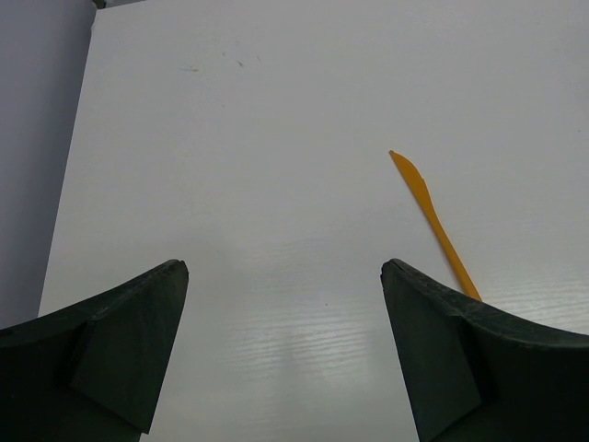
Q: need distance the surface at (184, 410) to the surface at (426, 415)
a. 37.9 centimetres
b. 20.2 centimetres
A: b
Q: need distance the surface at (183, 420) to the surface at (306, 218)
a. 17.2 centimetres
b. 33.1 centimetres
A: a
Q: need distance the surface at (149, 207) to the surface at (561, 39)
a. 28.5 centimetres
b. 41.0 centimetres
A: b
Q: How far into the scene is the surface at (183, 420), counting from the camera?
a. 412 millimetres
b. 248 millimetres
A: b
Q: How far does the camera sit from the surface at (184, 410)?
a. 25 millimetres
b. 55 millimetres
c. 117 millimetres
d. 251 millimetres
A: d
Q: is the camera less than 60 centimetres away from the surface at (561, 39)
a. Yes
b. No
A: a
